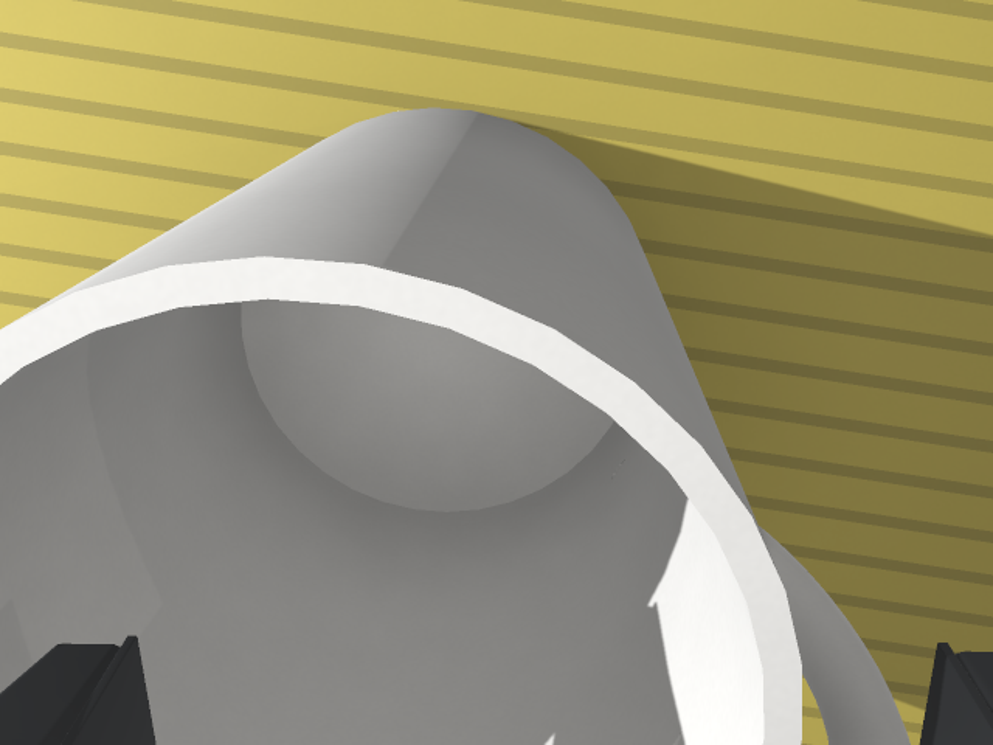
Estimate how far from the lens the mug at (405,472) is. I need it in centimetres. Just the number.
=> 19.1
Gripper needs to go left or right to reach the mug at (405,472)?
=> left
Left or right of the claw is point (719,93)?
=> right
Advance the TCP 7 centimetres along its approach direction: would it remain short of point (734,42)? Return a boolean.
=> true
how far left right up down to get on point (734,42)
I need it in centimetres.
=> 3.3 right / 5.3 up
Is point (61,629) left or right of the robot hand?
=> left
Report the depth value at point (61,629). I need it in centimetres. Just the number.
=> 11.1
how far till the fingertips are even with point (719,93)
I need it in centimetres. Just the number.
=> 10.1
